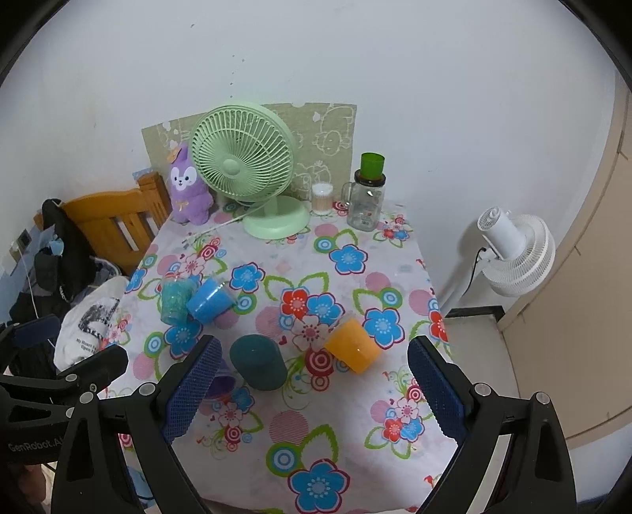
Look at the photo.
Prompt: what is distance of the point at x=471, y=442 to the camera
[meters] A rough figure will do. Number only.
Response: 0.05

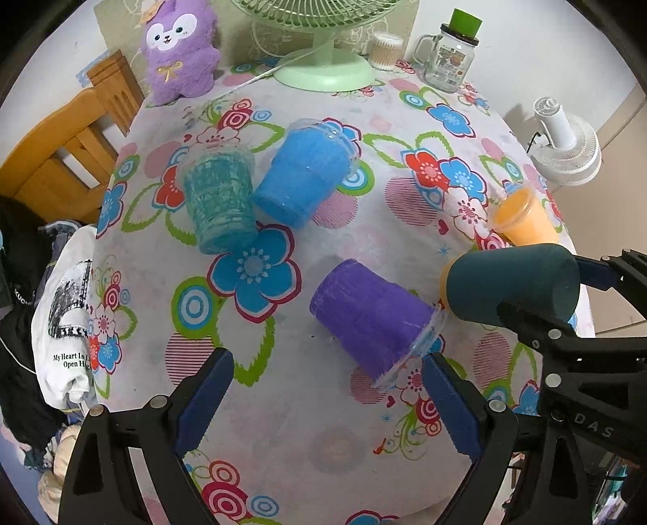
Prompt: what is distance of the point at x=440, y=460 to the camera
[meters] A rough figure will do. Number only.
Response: 0.17

